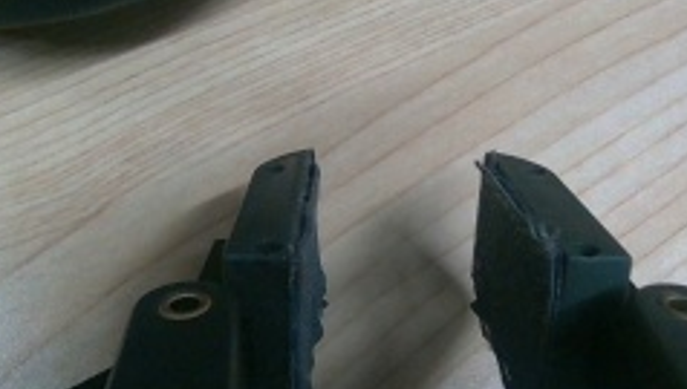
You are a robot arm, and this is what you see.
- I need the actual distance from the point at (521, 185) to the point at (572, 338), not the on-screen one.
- 0.022 meters.
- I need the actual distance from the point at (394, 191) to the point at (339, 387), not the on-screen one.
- 0.038 meters.
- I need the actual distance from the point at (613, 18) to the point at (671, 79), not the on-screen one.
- 0.020 meters.
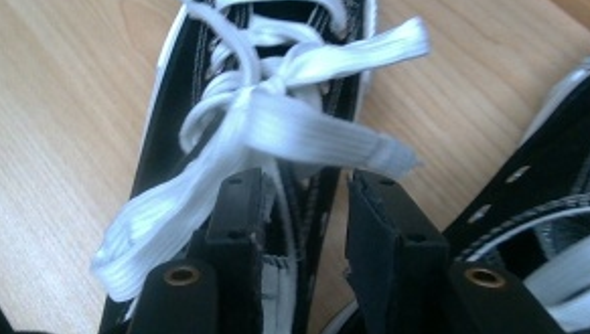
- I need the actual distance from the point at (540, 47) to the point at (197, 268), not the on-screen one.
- 0.226 meters.
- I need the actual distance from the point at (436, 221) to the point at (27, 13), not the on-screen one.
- 0.228 meters.
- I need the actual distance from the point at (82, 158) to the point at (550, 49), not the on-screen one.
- 0.234 meters.
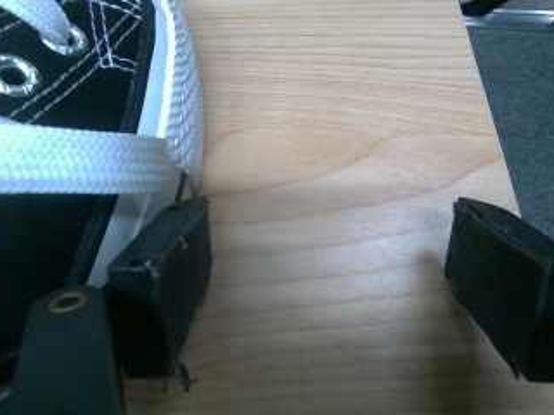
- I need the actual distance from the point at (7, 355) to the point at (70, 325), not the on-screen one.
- 0.018 meters.
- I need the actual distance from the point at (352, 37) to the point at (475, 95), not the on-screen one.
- 0.054 meters.
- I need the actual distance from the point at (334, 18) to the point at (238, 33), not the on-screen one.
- 0.042 meters.
